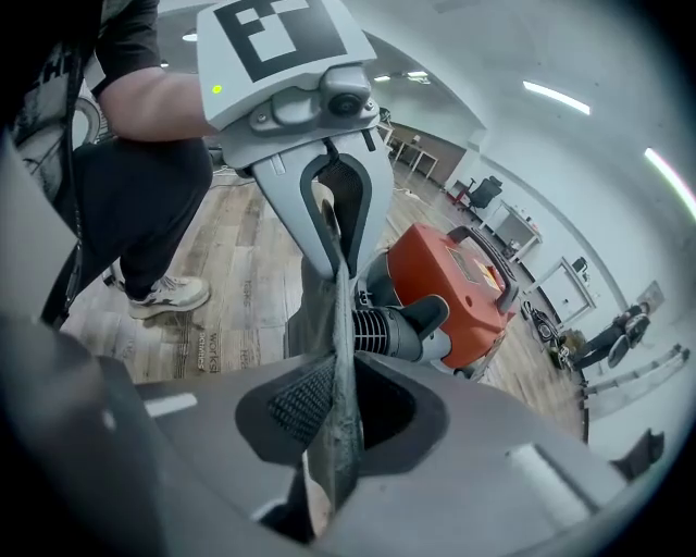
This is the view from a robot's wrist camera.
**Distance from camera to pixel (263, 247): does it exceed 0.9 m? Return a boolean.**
false

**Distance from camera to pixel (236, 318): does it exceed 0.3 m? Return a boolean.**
true

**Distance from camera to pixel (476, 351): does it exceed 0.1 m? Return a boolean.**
true

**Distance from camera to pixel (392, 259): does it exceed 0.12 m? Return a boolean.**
true

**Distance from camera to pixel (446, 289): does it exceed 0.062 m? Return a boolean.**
true

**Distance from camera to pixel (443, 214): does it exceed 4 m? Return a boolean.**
false

